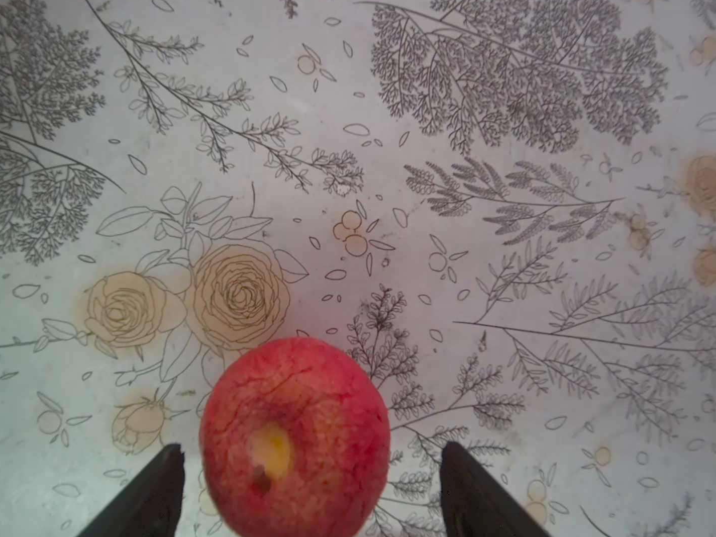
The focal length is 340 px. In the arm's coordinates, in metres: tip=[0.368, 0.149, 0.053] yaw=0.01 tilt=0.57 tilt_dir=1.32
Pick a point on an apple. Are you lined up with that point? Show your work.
Apple: pixel (293, 435)
Where the gripper would land: (308, 463)
Error right in the image ≈ -0.006 m
Error up in the image ≈ 0.013 m
Image right, in the arm's axes = (cos(yaw), sin(yaw)) = (cos(0.01), sin(0.01)) = (1.000, 0.010)
Image up, in the arm's axes = (-sin(yaw), cos(yaw)) = (-0.010, 1.000)
Move = error right * image right + error up * image up = -0.006 * (1.000, 0.010) + 0.013 * (-0.010, 1.000) = (-0.006, 0.013) m
New position = tip + move = (0.368, 0.149) + (-0.006, 0.013) = (0.362, 0.162) m
Distance to move = sqrt((-0.006)^2 + 0.013^2) = 0.014 m
Lined up (within 0.02 m)? 0.014 < 0.02, so yes
